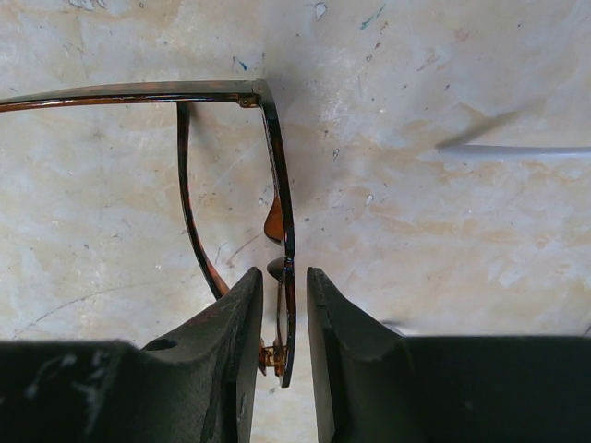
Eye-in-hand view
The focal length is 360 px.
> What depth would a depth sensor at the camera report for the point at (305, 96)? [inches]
Looks like 5.8 in.
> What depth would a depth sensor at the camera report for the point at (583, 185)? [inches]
Looks like 7.0 in.
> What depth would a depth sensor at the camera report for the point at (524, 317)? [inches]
Looks like 9.1 in.
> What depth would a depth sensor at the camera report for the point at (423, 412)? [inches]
Looks like 1.4 in.
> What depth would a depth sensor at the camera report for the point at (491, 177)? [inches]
Looks like 6.8 in.
